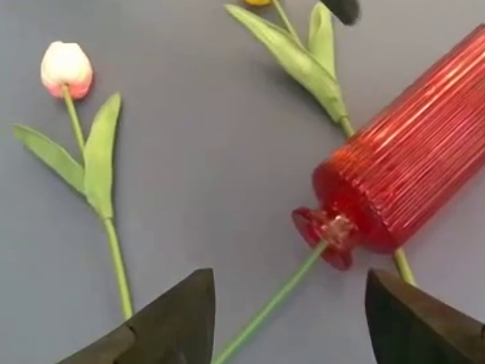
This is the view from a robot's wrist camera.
To get the green leaf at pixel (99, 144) closer to the gripper, should someone slide it right or left in the camera image?
A. right B. left

A

After a vertical flip of this frame, where would the green leaf appear: left or right?
A. left B. right

A

